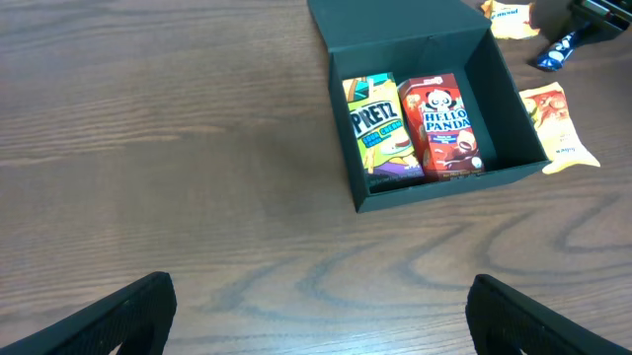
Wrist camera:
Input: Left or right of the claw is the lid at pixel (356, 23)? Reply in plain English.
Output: Right.
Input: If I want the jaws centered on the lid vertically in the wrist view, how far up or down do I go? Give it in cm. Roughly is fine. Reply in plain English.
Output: Looks like 7 cm up.
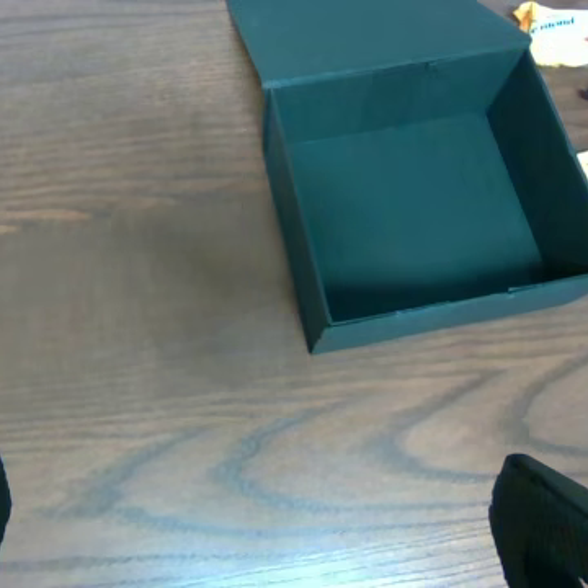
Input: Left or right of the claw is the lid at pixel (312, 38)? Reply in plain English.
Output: Right.
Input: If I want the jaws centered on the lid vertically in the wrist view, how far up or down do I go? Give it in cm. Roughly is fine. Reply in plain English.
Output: Looks like 7 cm up.
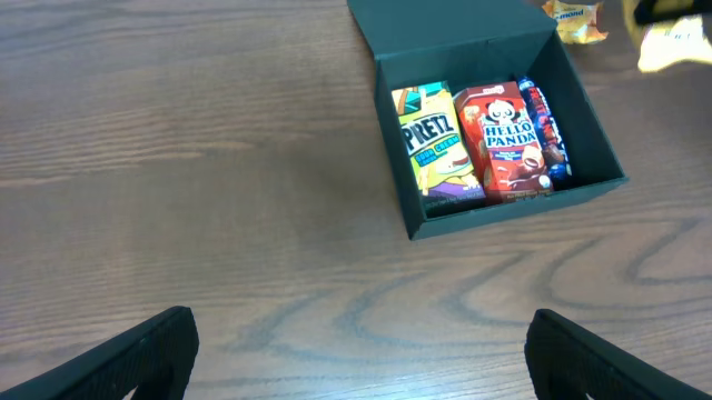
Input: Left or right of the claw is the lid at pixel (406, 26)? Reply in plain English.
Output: Right.
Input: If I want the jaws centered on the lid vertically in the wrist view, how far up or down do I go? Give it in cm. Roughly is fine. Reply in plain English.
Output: Looks like 7 cm up.
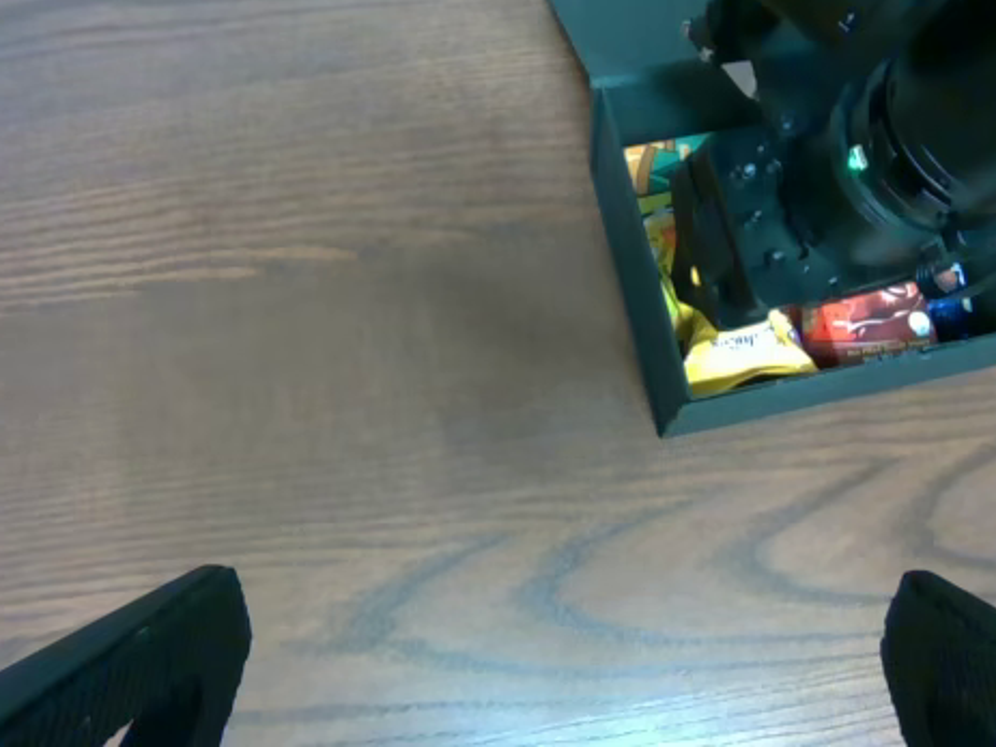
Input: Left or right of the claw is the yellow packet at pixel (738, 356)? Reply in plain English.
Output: Right.
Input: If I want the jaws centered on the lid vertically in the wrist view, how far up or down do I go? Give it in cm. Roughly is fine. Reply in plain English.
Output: Looks like 8 cm up.
